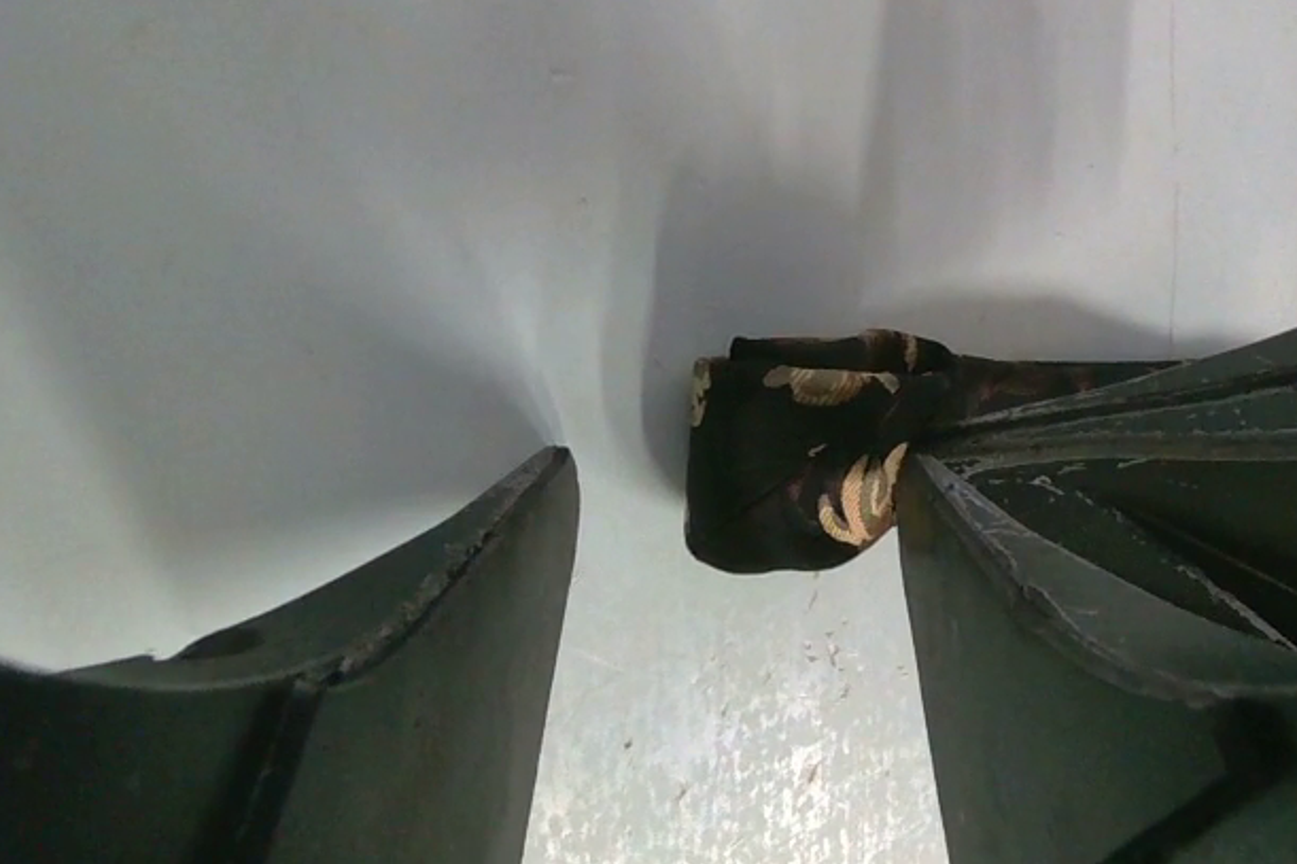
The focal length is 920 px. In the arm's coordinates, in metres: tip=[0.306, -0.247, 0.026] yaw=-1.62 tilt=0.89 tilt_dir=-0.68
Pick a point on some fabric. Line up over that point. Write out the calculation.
Fabric: at (816, 410)
Going straight down, the gripper lands at: (726, 470)
Offset right in the picture ≈ 0.012 m
Offset up in the picture ≈ 0.010 m
Picture right, in the arm's axes = (cos(yaw), sin(yaw)) = (cos(-1.62), sin(-1.62)) = (-0.049, -0.999)
Picture up, in the arm's axes = (-sin(yaw), cos(yaw)) = (0.999, -0.049)
Move = offset right · picture right + offset up · picture up = 0.012 · (-0.049, -0.999) + 0.010 · (0.999, -0.049) = (0.009, -0.012) m
Goal = tip + move = (0.306, -0.247) + (0.009, -0.012) = (0.315, -0.259) m
Length of the move = √(0.009² + (-0.012)²) = 0.015 m
Lined up before moving (within 0.02 m)? 0.015 < 0.02, so yes
